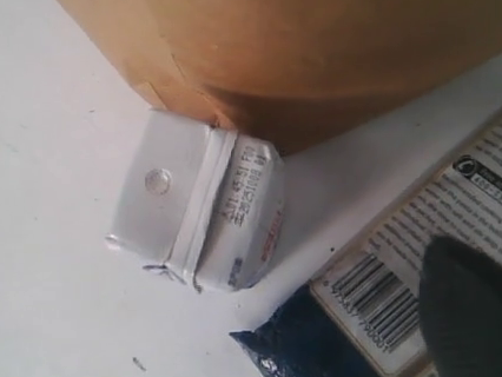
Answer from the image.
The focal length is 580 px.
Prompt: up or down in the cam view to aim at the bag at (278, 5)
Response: Up

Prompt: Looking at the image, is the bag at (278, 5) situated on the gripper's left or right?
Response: Right

